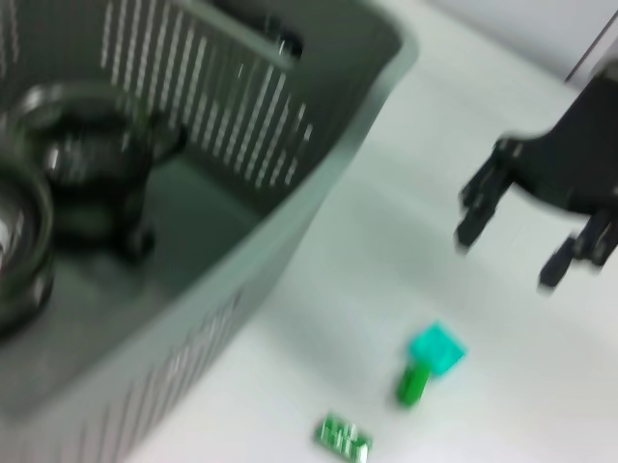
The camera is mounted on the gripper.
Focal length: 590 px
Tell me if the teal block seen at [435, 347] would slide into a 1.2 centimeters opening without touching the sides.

no

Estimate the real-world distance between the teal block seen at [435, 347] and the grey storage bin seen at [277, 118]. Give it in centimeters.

roughly 19.0 centimeters

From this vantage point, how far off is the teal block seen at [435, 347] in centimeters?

roughly 40.8 centimeters

